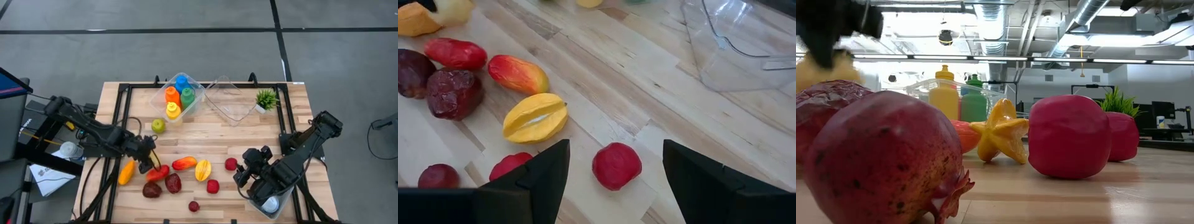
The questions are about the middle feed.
[INFO] the red fruit seen at x=615, y=165 offset from the fingertips along pointing direction: 119 millimeters
[INFO] wrist frame vert delta from the gripper axis to the red fruit seen at x=615, y=165: 95 millimeters down
